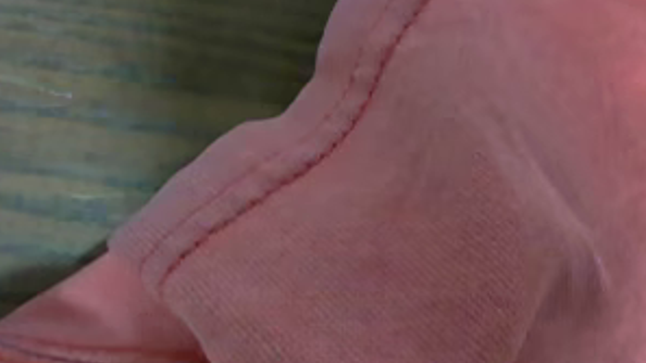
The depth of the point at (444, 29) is 145 mm.
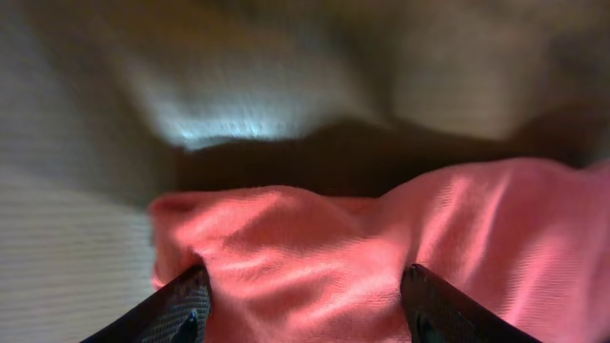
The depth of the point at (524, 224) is 112 mm.
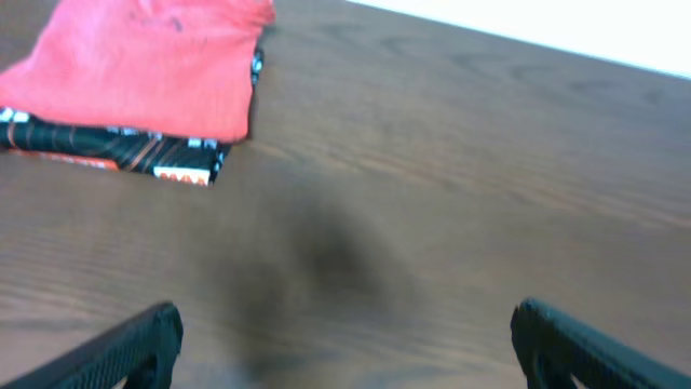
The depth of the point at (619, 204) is 416 mm.
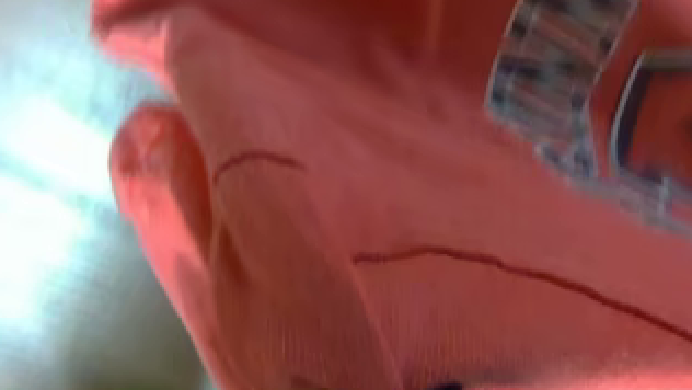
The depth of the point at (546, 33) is 259 mm.
